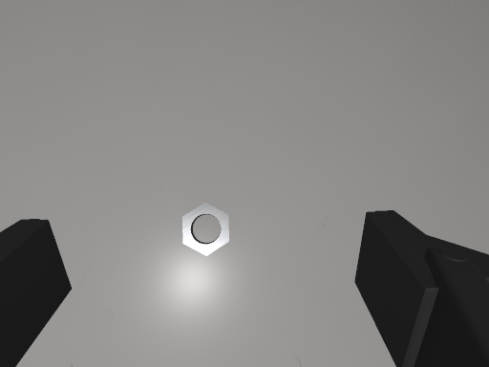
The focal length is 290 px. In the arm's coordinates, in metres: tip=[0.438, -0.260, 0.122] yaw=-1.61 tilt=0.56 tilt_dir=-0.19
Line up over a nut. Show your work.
Nut: at (188, 234)
Where the gripper would land: (214, 237)
Gap right in the image ≈ -0.014 m
Gap up in the image ≈ 0.002 m
Image right, in the arm's axes = (cos(yaw), sin(yaw)) = (cos(-1.61), sin(-1.61)) = (-0.039, -0.999)
Image up, in the arm's axes = (-sin(yaw), cos(yaw)) = (0.999, -0.039)
Move = gap right × image right + gap up × image up = -0.014 × (-0.039, -0.999) + 0.002 × (0.999, -0.039) = (0.003, 0.014) m
Target = tip + move = (0.438, -0.260) + (0.003, 0.014) = (0.441, -0.246) m
Distance to move = √(0.003² + 0.014²) = 0.014 m
Lined up already (within 0.02 m)? 0.014 < 0.02, so yes
